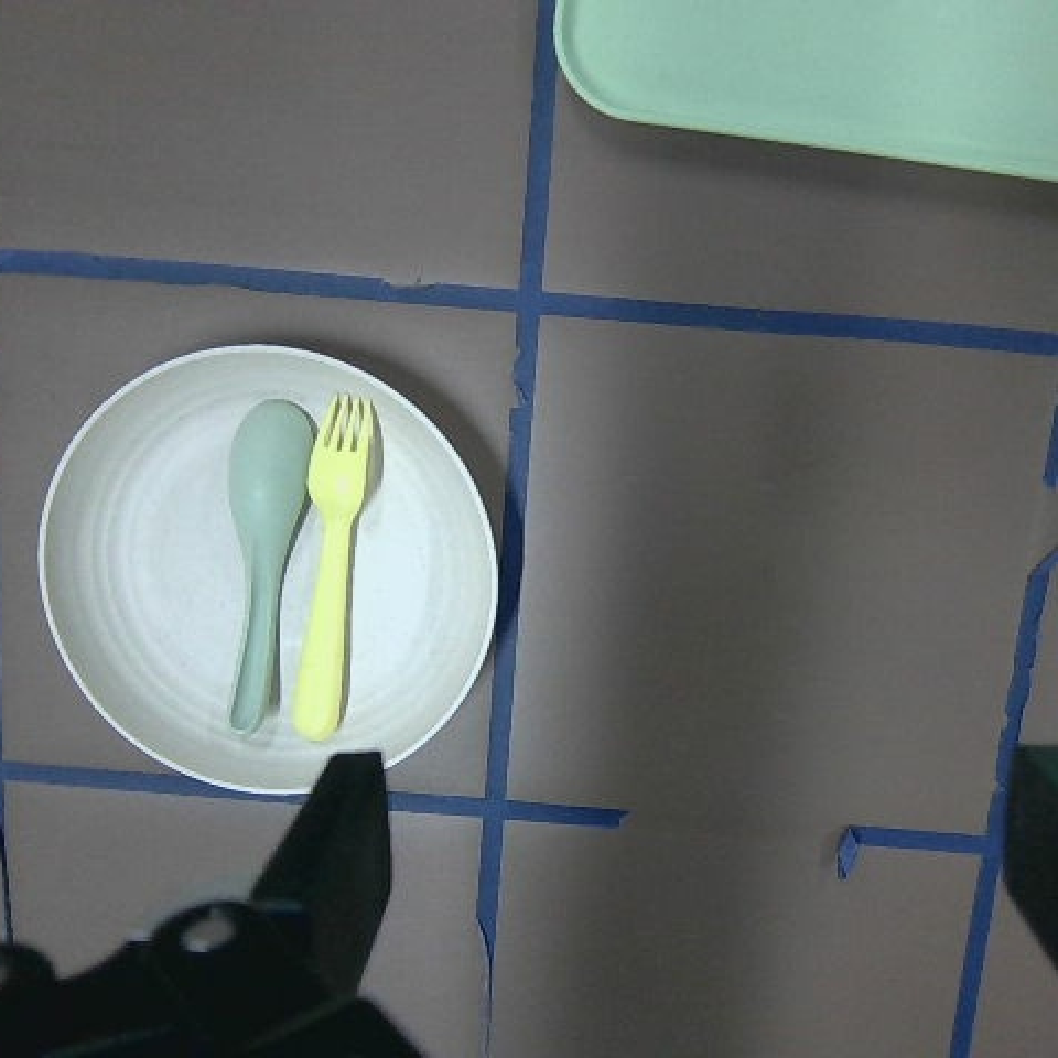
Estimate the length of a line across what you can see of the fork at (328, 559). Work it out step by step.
Real size ≈ 15.6 cm
Edges: (309, 736), (347, 395)
Size in the image = sqrt((347 - 309)^2 + (736 - 395)^2) = 343 px
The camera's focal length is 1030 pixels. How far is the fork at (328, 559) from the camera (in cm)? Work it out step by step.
Distance from the camera = focal length * real size / size in the image = 1030 * 15.6 / 343 = 46.8 cm
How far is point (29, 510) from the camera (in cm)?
46.9
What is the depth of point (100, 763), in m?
0.49
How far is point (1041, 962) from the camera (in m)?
0.51
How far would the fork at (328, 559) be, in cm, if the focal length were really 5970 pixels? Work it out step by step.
Distance from the camera = focal length * real size / size in the image = 5970 * 15.6 / 343 = 271.5 cm
